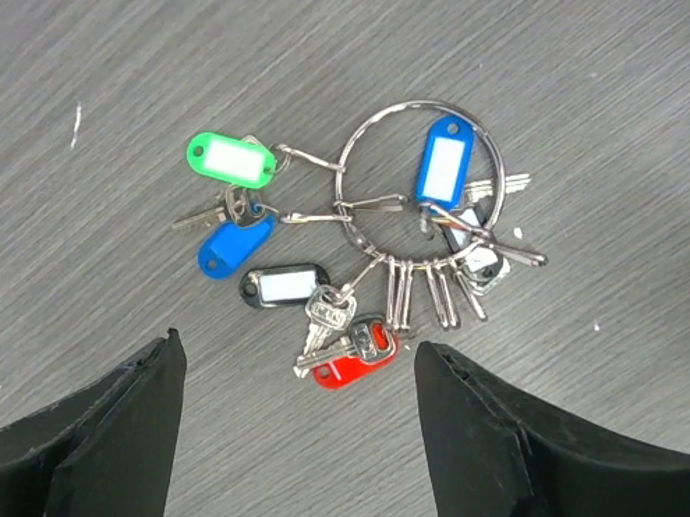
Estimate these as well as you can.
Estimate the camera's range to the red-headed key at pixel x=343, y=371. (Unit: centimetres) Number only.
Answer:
28.8
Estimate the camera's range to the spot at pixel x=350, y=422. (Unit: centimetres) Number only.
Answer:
29.3
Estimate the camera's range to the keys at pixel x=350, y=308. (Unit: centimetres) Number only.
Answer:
28.7
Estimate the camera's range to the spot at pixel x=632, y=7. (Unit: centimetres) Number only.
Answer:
26.8
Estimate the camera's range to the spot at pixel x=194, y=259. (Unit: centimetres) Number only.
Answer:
29.2
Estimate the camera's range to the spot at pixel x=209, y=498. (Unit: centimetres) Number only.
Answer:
30.3
